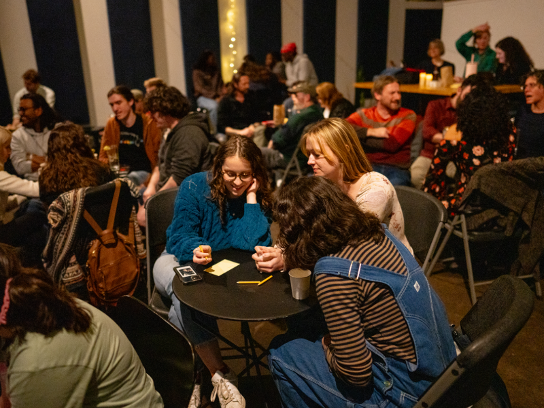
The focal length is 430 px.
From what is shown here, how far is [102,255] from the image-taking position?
237cm

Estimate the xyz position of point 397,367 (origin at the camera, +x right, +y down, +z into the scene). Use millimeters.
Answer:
(392, 515, 1398)

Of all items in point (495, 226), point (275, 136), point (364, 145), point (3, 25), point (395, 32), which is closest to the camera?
point (495, 226)

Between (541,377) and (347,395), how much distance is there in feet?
4.87

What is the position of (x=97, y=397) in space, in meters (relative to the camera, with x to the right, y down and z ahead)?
(-0.49, 0.54, 1.18)

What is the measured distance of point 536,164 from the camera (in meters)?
2.61

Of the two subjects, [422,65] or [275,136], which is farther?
[422,65]

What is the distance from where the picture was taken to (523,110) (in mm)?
3891

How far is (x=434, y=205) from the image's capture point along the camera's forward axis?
2.28 m

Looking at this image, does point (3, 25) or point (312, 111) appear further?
point (3, 25)

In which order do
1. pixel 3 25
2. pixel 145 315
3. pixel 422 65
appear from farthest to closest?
pixel 422 65 → pixel 3 25 → pixel 145 315

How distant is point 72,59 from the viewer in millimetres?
6427

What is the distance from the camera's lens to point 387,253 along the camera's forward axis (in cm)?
139

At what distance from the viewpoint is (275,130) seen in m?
5.24

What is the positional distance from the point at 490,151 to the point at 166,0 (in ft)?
20.3

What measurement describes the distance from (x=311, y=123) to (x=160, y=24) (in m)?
4.49

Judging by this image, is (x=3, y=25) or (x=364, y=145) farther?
(x=3, y=25)

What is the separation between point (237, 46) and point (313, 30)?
1.63 m

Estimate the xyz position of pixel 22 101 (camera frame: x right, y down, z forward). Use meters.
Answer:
(-2.11, -0.87, 3.53)

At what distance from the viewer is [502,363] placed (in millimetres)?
2437

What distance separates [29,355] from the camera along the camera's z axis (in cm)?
103

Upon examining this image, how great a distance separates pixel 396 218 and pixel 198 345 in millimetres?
1109

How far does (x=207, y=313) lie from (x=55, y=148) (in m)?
1.59
